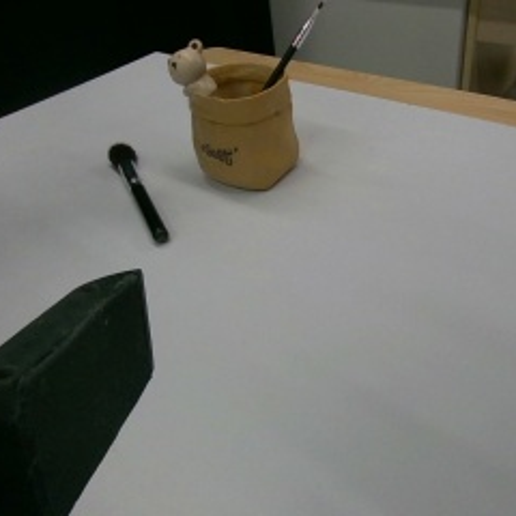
The cup at [244, 136] measures 7.7 centimeters across.
In the comparison between the black makeup brush at [121, 155] and the black pen at [269, 82], the closer to the camera is the black pen.
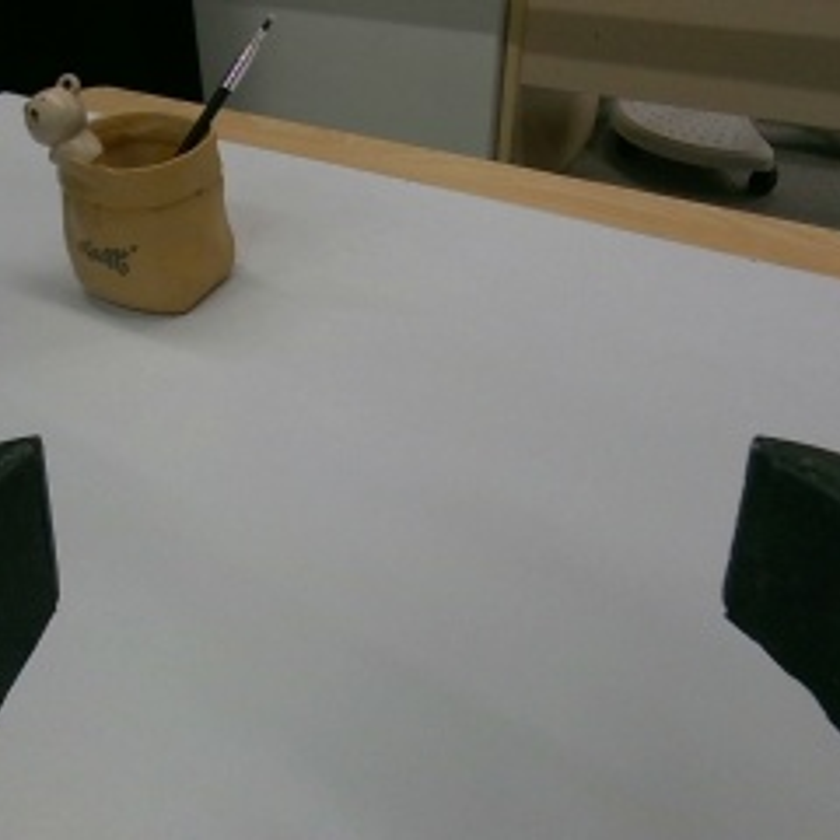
The tan pot at [148, 236] measures 7.5 centimeters across.
